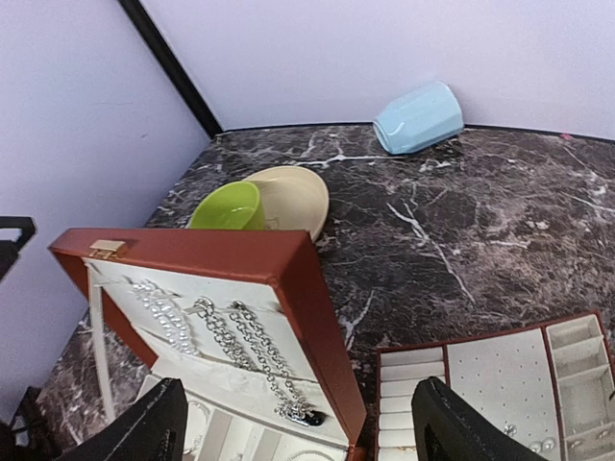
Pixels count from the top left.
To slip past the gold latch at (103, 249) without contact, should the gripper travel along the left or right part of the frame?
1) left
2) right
2) right

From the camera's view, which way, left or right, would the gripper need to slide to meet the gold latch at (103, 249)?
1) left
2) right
1) left

